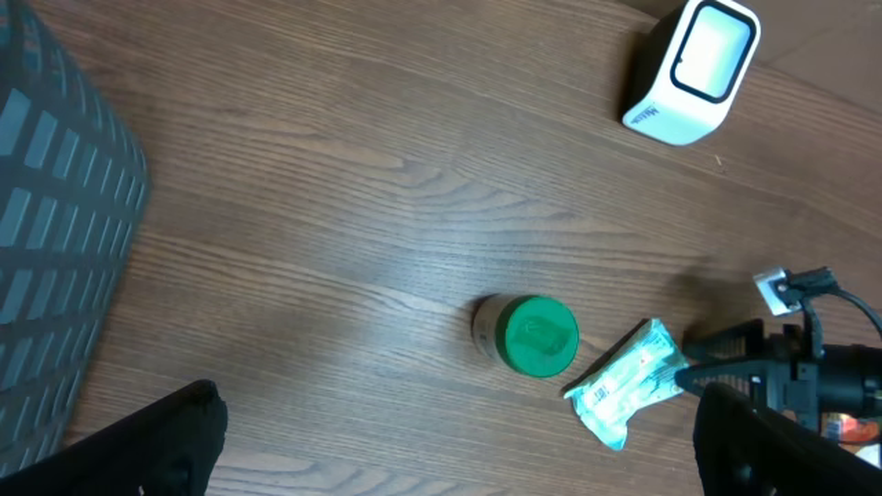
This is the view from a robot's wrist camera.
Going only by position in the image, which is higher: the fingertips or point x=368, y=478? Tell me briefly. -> In the image, the fingertips appear higher than point x=368, y=478.
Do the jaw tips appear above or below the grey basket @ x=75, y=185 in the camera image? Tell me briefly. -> In the camera image, the jaw tips are below the grey basket @ x=75, y=185.
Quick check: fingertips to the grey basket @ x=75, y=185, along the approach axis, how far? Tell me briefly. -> 0.156 m from the fingertips.
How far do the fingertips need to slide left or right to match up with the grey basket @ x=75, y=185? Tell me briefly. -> I'd say 0.196 m left.
